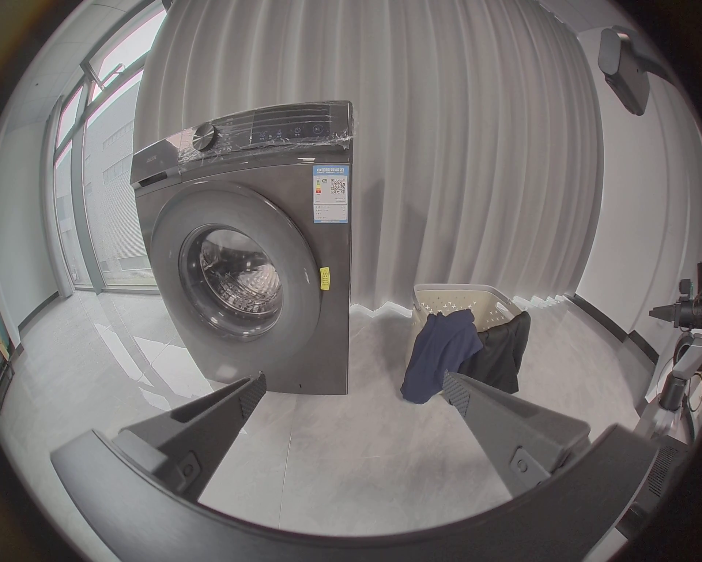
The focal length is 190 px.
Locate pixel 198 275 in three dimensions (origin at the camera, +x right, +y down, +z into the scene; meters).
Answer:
(-0.438, -0.016, 0.459)

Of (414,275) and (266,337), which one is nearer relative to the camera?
(266,337)

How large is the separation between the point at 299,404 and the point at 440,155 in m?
1.180

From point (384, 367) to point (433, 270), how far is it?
0.597 m

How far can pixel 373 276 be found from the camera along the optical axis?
1.008m

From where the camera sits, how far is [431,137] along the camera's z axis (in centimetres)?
70.0

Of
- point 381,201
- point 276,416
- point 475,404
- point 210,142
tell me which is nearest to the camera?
point 475,404

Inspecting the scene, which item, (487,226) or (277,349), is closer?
(277,349)

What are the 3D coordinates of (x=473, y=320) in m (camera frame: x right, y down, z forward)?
(0.319, 0.102, 0.439)

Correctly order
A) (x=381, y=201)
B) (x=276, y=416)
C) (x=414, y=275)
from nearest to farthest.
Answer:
(x=276, y=416) → (x=381, y=201) → (x=414, y=275)

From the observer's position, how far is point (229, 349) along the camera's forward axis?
1.682ft

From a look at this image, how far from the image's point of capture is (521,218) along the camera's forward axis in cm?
89.2

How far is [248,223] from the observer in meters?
0.339

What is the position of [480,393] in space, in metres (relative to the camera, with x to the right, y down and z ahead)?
(0.057, 0.050, 0.067)

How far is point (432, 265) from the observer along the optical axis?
101.3 cm

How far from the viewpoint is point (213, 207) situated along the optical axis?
335 millimetres

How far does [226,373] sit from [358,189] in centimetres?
96.0

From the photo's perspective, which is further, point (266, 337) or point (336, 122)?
point (266, 337)

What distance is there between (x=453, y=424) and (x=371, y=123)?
1.241 metres

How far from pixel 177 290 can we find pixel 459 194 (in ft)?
3.877

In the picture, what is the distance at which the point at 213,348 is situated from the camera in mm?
517

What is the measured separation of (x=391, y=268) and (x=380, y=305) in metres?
0.230

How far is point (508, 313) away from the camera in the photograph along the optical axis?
1.884ft
